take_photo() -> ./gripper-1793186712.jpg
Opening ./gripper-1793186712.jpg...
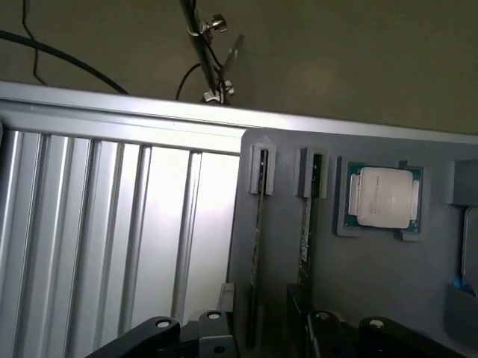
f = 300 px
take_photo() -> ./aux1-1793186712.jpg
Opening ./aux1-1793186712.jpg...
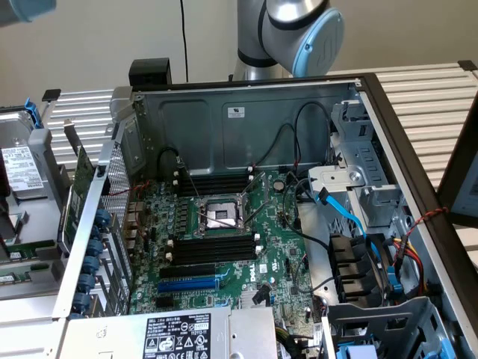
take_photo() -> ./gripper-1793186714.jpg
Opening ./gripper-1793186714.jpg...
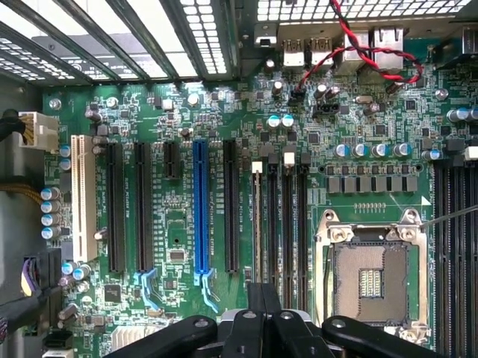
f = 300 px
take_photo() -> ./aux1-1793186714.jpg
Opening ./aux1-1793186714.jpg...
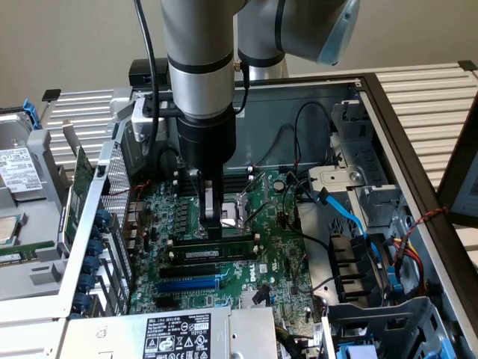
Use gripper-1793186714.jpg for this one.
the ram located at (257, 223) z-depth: 204 mm
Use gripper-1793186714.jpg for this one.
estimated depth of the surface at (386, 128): 201 mm
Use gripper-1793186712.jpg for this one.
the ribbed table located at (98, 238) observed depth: 226 mm
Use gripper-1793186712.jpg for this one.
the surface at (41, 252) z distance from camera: 225 mm
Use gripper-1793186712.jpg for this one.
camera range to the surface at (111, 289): 224 mm
